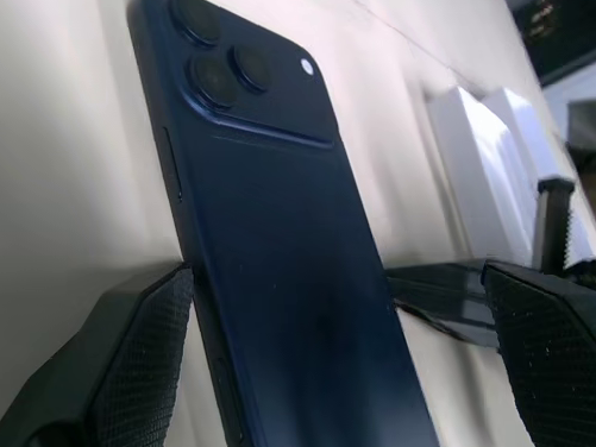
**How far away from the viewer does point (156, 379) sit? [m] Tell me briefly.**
I'd say 0.077 metres.

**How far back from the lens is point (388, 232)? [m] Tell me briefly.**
0.198 metres or so.

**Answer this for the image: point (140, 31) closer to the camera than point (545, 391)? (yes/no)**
No.

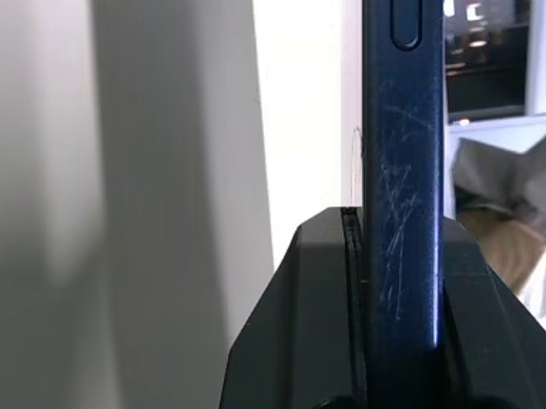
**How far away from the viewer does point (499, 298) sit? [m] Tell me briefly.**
I'd say 0.070 metres.

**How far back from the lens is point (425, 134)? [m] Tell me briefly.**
0.063 metres or so.

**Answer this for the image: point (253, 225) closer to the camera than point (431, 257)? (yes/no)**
No.

